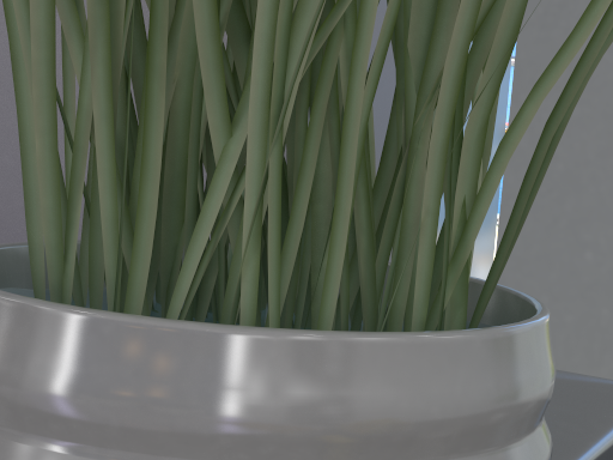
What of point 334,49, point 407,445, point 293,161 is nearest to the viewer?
point 407,445

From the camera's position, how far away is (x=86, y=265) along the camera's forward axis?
0.86 ft

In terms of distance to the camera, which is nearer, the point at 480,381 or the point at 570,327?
the point at 480,381

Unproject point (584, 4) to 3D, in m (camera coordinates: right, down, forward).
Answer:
(0.85, -0.69, 3.17)

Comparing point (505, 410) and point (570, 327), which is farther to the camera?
point (570, 327)

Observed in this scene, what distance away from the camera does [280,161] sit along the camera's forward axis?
0.20m

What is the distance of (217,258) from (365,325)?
0.14 ft

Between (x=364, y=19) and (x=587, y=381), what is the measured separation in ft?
3.18

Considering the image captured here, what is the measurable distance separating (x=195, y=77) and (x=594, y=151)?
3.09 meters

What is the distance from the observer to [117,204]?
0.74 feet

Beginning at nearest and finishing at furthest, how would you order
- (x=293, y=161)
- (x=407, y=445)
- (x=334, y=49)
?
(x=407, y=445), (x=334, y=49), (x=293, y=161)

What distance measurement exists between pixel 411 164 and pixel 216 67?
5cm

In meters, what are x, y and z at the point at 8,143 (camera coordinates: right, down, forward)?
(-0.12, -0.04, 0.44)

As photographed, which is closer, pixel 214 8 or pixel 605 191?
pixel 214 8

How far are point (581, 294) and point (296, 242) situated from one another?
311cm

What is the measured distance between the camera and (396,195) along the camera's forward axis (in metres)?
0.23

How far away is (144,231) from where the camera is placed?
0.21 m

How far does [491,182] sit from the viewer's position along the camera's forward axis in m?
0.22

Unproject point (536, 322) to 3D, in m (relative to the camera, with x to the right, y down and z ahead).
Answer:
(0.05, 0.02, 0.23)

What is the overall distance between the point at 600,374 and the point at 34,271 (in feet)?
10.2

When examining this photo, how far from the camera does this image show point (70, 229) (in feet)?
0.75

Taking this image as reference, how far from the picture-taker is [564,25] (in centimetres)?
320

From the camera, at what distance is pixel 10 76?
17.1 inches
